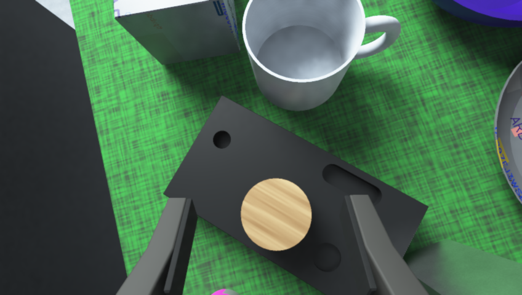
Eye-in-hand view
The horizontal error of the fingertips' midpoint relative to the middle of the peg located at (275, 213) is 1.0 centimetres.
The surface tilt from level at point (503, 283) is 90 deg.
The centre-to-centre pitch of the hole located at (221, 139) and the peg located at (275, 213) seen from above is 6.7 centimetres.
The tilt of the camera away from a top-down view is 9 deg.
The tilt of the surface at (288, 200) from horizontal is 0 deg.
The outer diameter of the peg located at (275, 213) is 4.4 centimetres.
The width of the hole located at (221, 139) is 1.4 centimetres.
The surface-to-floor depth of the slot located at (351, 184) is 0.9 centimetres.
